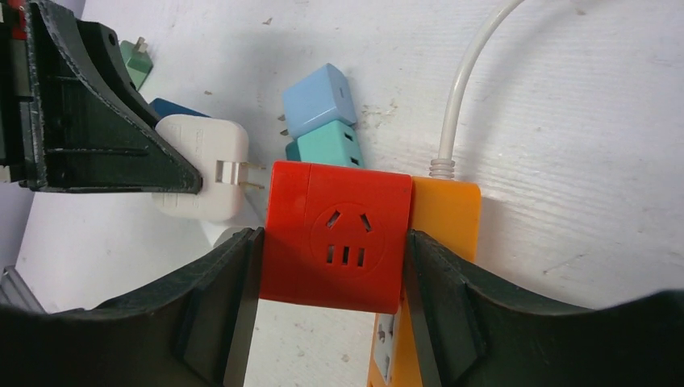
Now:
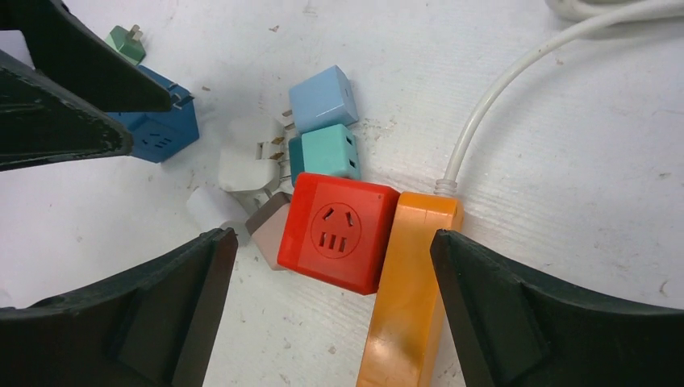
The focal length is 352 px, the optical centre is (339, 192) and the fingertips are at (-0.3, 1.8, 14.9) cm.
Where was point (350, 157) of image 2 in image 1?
[351, 155]
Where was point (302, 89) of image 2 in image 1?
[295, 93]
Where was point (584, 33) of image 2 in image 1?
out of view
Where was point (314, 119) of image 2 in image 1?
[307, 124]
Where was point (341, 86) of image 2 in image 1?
[334, 87]
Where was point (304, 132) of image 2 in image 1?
[299, 136]
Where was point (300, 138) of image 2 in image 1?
[296, 142]
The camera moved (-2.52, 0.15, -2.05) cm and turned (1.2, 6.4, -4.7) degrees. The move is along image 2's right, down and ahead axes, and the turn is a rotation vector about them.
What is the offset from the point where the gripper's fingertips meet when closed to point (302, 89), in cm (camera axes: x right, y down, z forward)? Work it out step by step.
In image 1: (295, 93)
Lens distortion: small
Without the rotation = (295, 93) rotated by (-1.2, -6.4, 4.7) degrees = (263, 94)
Parallax in x = 263 - 302 = -39 px
Pixels from centre = 263 - 339 = -76 px
Depth = (focal length × move right - pixels from centre × move ahead) / parallax = (352 × (-2.52) - (-76) × (-2.05)) / (-39) = (-887.04 - 155.8) / (-39) = -1042.84 / (-39) = 26.7 cm
Right of the camera = (x - centre x) × depth / focal length = (302 - 339) × 26.7 / 352 = -2.8 cm
Down from the camera = (y - centre y) × depth / focal length = (89 - 192) × 26.7 / 352 = -7.8 cm
Offset = (right, down, depth) - fingertips = (-2.8, -7.8, 26.7) - (-0.3, 1.8, 14.9) = (-2.5, -9.6, 11.8) cm
Between the fingers? no
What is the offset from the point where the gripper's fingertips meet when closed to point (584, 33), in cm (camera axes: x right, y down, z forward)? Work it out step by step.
In image 1: out of view, so can't triangulate
Depth ≈ 20.0 cm
Right of the camera ≈ 14.2 cm
Down from the camera ≈ -9.2 cm
Offset = (right, down, depth) - fingertips = (14.2, -9.2, 20.0) - (-0.3, 1.8, 14.9) = (14.5, -11.0, 5.1) cm
Between the fingers? no
